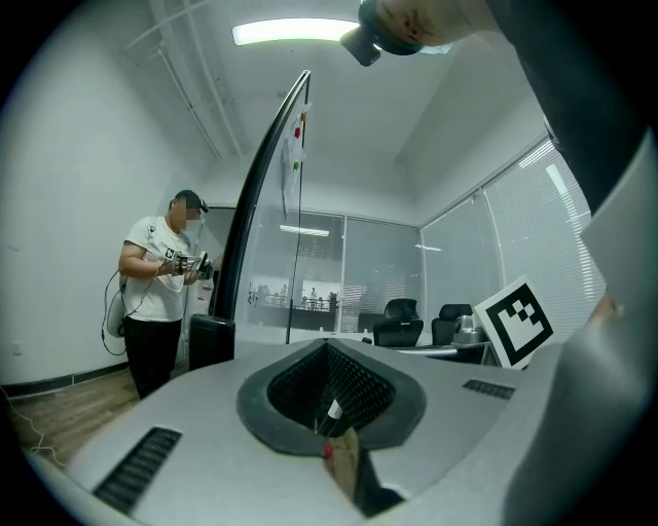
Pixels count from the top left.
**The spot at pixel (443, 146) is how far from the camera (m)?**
1.703 m

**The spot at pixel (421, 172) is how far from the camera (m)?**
2.289 m

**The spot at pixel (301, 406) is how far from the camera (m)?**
0.067 m

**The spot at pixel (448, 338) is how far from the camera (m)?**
1.160 m

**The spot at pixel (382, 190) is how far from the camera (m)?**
2.423 m

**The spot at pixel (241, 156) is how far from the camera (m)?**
2.256 m

